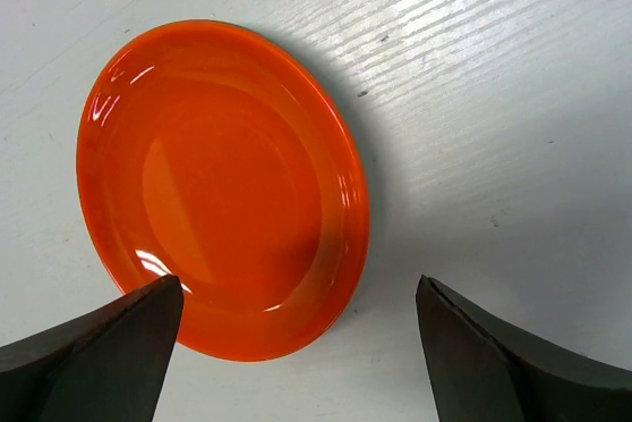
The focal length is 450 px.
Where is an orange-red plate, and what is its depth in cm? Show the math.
Location: (221, 186)
Endpoints: (144, 33), (301, 348)
Size in the image = √((301 − 144)² + (348 − 33)²) = 352 px
Actual size ≈ 14.8 cm
Depth = focal length × actual size ÷ size in the image = 450 × 14.8 ÷ 352 = 18.9 cm
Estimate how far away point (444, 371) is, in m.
0.120
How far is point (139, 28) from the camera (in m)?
0.205
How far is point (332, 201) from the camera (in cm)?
18.7
